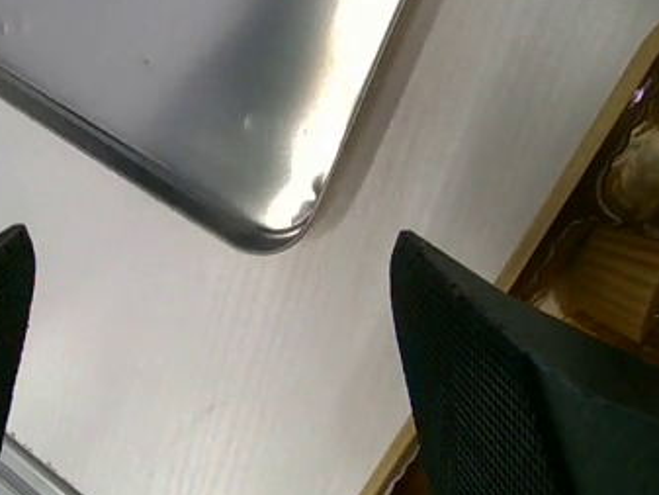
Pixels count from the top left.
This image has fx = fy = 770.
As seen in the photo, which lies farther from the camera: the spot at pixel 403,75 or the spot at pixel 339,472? the spot at pixel 339,472
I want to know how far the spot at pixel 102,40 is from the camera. 25.0 cm
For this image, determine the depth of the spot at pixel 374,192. 22.2 cm
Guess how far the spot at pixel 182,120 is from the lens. 24.4 cm
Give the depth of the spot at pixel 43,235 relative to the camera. 28.3 cm
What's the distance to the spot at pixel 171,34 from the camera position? 23.8 cm
